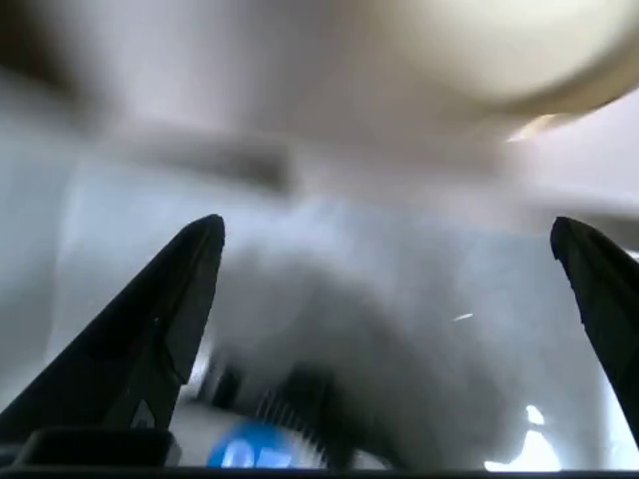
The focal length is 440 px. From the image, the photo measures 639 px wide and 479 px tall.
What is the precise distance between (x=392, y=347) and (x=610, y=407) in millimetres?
295

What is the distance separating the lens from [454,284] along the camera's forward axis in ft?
1.940

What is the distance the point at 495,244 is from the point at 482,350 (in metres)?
0.147

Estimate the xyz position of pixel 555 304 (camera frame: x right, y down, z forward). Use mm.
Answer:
(314, 86, 554)

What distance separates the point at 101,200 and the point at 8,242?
14.0cm

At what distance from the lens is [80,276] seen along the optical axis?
76.5cm

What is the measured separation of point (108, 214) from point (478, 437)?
26.18 inches

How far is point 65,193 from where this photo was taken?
30.05 inches

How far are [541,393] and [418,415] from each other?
16.9cm

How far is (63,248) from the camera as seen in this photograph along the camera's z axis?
0.774 m

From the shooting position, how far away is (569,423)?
549 millimetres

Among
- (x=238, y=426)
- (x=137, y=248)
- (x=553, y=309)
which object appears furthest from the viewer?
(x=137, y=248)

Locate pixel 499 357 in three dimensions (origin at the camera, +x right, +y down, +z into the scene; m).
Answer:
(0.245, 0.161, 0.574)

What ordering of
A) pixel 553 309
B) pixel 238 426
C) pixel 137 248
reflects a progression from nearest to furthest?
pixel 238 426, pixel 553 309, pixel 137 248

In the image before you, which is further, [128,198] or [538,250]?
[128,198]

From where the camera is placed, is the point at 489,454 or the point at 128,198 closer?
the point at 489,454

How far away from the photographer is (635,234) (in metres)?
0.412

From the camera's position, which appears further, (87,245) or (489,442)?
(87,245)

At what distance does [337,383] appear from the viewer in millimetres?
639

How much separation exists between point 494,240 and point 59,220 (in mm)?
696

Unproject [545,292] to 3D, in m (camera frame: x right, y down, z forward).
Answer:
(0.301, 0.070, 0.558)

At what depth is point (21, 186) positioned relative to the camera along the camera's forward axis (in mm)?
695

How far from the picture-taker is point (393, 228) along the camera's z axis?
61.5cm
